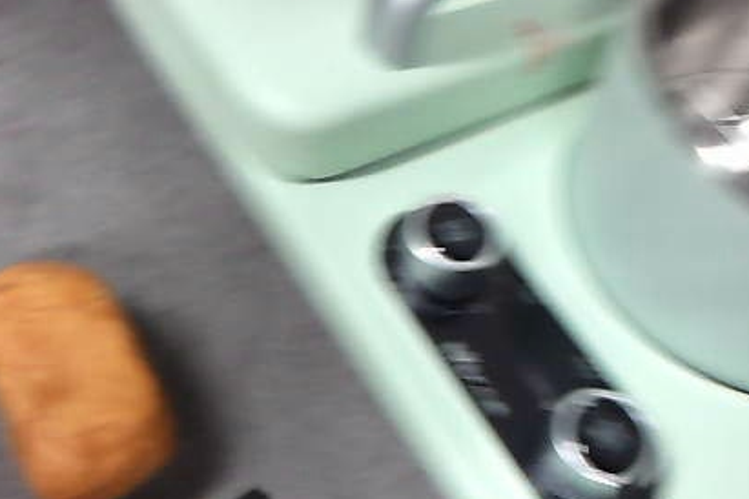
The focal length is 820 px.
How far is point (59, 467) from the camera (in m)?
0.252
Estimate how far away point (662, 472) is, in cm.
27.4
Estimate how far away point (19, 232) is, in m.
0.337
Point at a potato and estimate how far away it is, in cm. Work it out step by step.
Pixel: (55, 348)
Endpoints: (22, 263), (118, 495)
Apparent size = sqrt((118 - 22)^2 + (495 - 263)^2) = 251 px
Physical size: about 8.8 cm
Distance = focal length * physical size / apparent size = 820 * 8.8 / 251 = 28.7 cm
